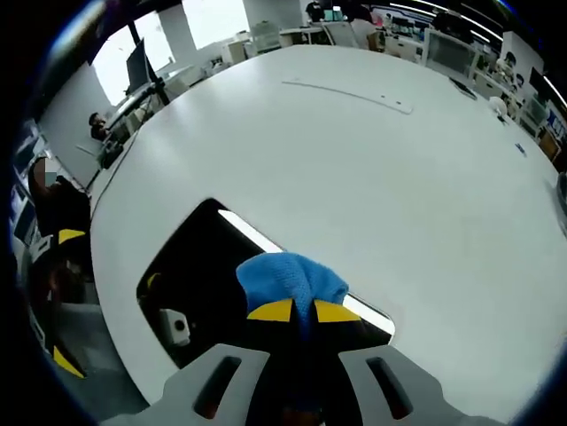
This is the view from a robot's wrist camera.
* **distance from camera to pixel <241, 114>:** 303 millimeters
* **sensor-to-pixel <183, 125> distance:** 335 millimeters
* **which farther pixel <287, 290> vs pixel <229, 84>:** Pixel <229, 84>
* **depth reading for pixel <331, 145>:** 222 millimeters
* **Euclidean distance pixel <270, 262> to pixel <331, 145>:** 166 millimeters
